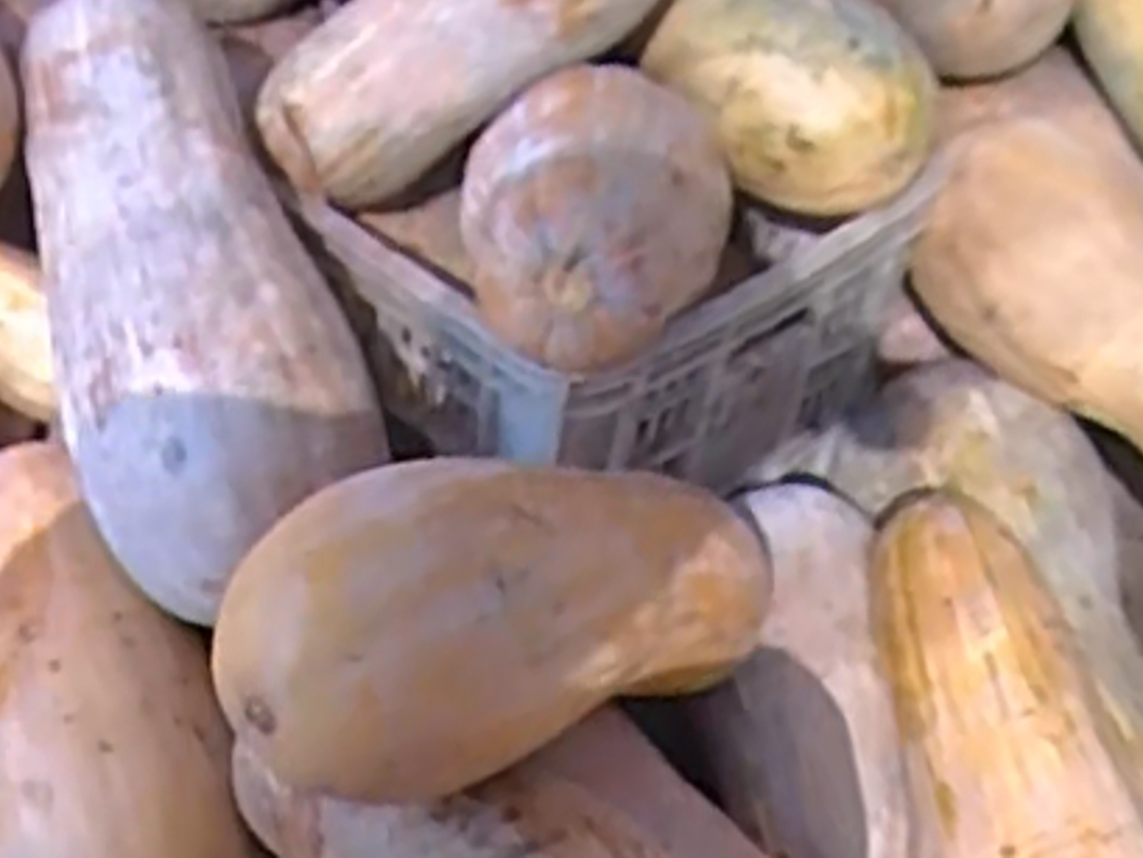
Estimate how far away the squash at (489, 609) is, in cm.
71.7
